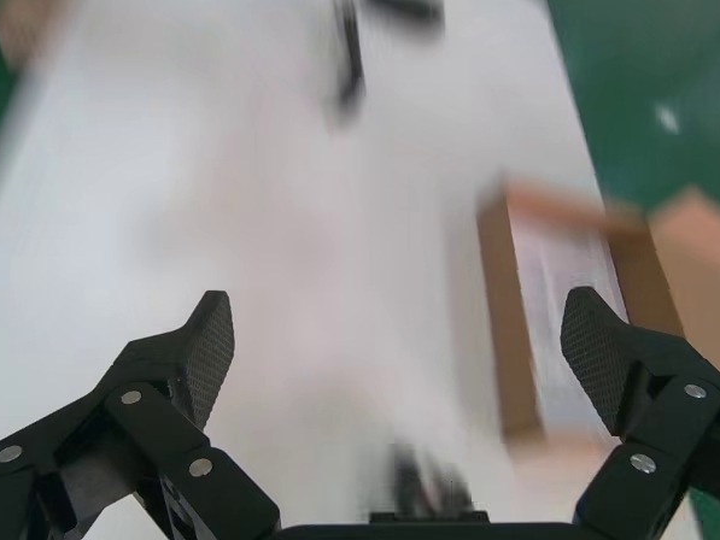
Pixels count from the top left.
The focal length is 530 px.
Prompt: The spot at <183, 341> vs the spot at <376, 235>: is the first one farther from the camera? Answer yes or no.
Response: No

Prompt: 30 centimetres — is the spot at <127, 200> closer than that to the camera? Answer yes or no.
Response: No

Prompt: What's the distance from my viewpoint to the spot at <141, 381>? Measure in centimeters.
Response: 10.4 centimetres.

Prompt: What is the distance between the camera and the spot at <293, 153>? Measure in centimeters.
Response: About 46.1 centimetres from the camera.

